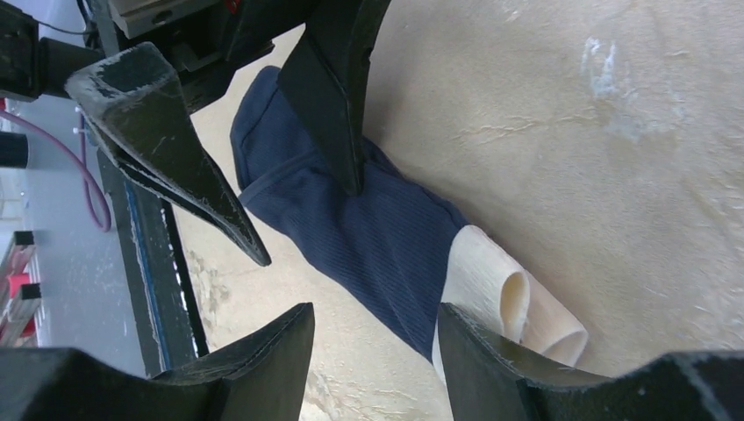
### The navy fabric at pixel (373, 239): how far in front of the fingers, along the direction the hand points (inches)?
2.2in

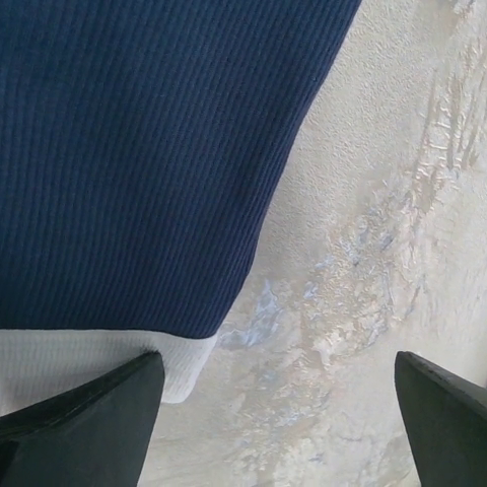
### The navy fabric at pixel (72, 127): how far in front of the fingers, along the direction the hand points (inches)?
0.4in

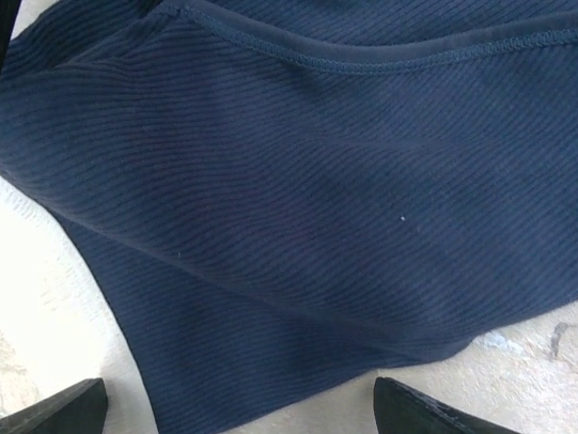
### The navy fabric at pixel (332, 203): how far in front of the fingers, along the direction the hand points (inches)?
1.1in

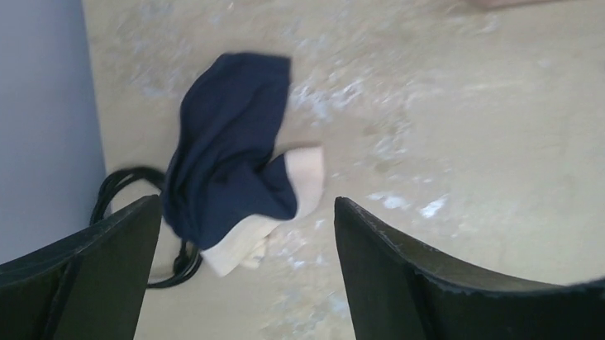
### The navy fabric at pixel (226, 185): how far in front of the fingers, along the direction the hand points (inches)?
3.9in

